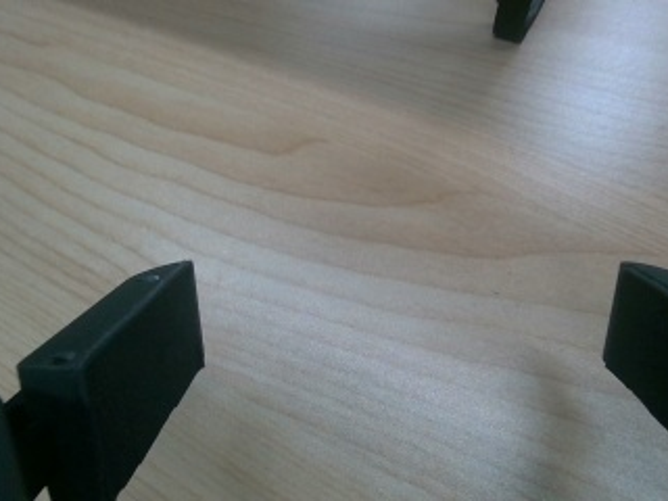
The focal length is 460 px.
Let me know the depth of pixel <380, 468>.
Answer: 0.127 meters.
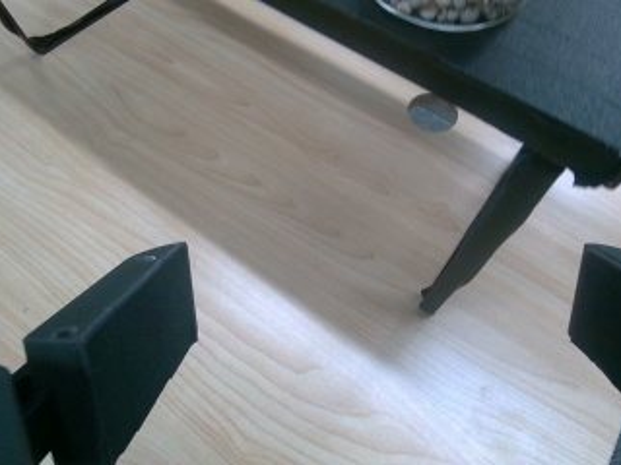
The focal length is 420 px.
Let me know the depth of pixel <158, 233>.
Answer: 0.340 meters.
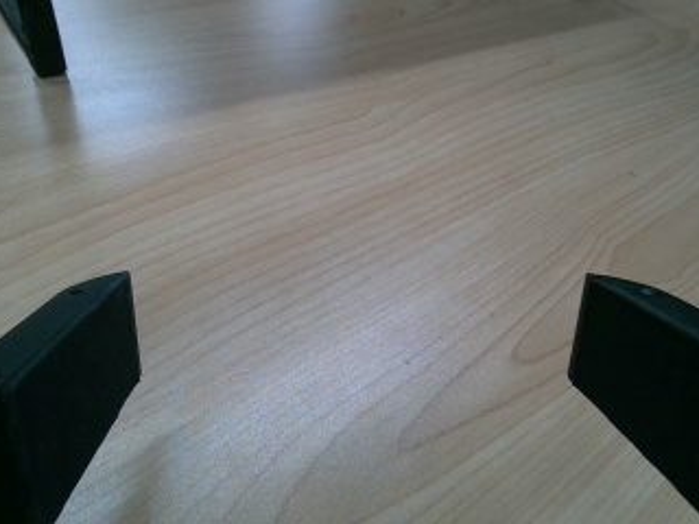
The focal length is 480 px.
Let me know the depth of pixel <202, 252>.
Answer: 0.173 meters.
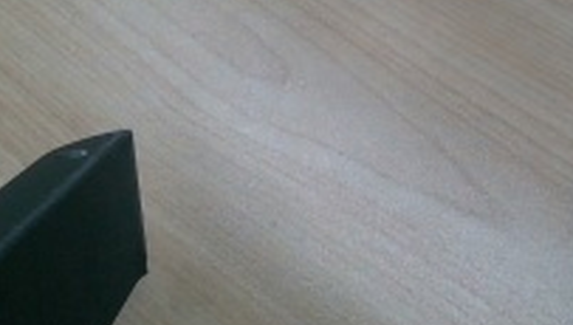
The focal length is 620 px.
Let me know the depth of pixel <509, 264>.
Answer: 0.134 meters.
